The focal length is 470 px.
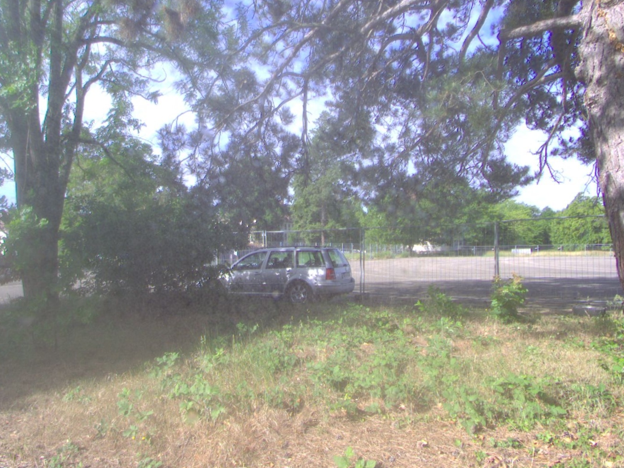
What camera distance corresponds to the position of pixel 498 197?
12.8 metres

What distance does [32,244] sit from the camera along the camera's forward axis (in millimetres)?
5483

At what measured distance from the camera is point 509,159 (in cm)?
1225

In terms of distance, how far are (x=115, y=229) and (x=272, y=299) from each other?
417 centimetres

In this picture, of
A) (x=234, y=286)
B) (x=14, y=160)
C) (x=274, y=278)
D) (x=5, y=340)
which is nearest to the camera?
(x=5, y=340)

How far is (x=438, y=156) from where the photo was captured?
12.6 meters

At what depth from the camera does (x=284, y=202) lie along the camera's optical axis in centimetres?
1072

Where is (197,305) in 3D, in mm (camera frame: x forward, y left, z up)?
(9303, 2363, -1395)

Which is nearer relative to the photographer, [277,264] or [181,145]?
[181,145]

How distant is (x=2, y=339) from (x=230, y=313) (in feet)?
13.3

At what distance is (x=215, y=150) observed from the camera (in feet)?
26.0

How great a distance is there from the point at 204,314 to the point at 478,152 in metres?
7.23

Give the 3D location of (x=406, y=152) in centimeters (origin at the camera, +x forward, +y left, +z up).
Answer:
(1255, -241, 204)

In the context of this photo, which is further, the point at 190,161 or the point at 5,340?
the point at 190,161

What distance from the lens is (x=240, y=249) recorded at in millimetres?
9771

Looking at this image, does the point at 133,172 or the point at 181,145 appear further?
the point at 133,172

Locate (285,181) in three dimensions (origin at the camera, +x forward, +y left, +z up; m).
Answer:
(9.54, 0.57, 1.02)

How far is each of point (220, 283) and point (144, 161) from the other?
118 inches

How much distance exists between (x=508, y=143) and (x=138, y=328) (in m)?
9.53

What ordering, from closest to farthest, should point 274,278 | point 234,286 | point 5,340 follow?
point 5,340 < point 234,286 < point 274,278

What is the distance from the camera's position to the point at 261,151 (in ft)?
29.8

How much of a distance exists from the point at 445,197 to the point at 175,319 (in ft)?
26.2

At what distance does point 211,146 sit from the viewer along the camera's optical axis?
8180 mm
